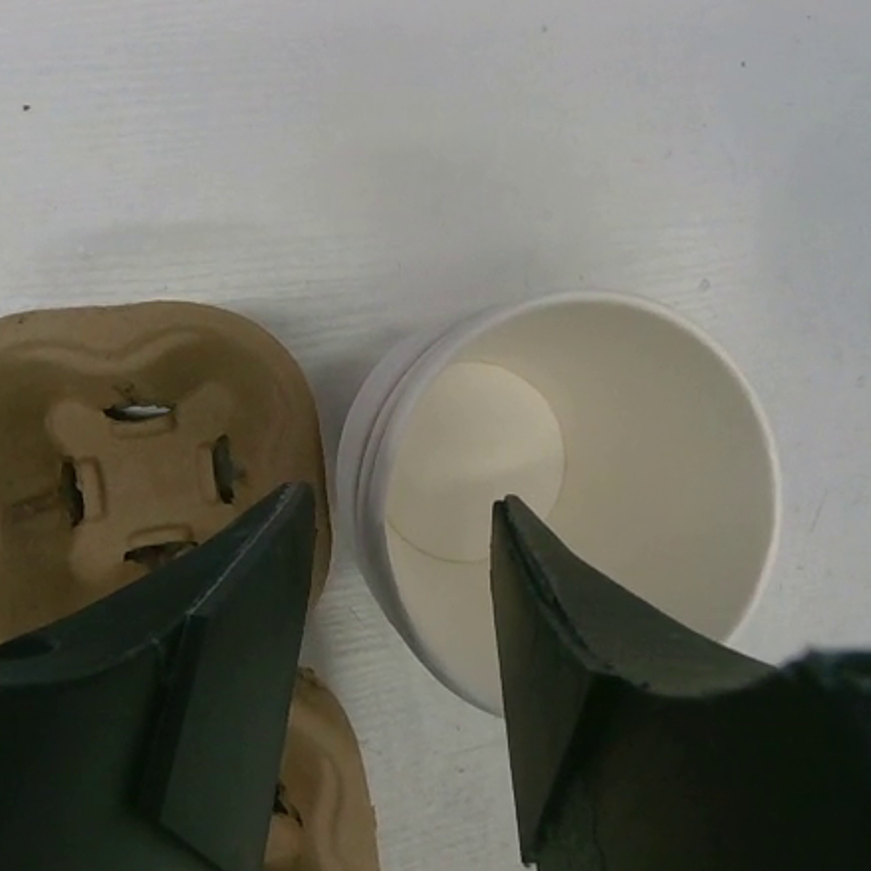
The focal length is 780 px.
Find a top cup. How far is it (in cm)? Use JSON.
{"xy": [590, 469], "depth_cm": 21.6}
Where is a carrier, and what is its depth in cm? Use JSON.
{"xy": [94, 449], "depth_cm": 24.5}
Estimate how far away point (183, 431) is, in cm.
25.1
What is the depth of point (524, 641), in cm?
9.0
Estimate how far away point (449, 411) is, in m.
0.223
